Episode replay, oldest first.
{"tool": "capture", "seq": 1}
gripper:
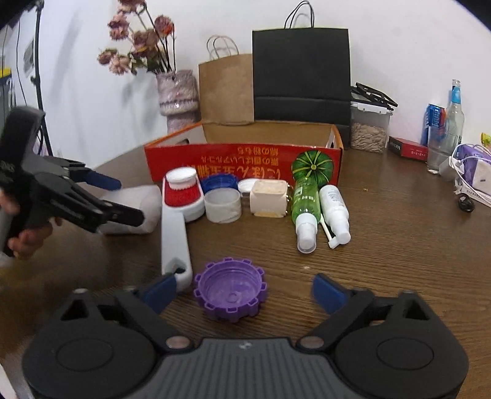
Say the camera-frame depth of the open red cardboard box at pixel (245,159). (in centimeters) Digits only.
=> 32
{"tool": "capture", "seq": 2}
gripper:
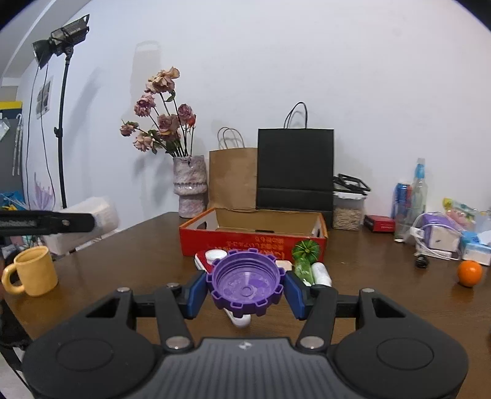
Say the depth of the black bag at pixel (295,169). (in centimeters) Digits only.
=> 70
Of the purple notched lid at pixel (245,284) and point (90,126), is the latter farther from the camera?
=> Yep
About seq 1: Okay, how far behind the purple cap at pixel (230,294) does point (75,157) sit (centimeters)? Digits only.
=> 99
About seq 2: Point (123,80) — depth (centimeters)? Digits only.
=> 92
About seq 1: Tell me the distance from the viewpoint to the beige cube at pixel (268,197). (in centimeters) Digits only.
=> 26
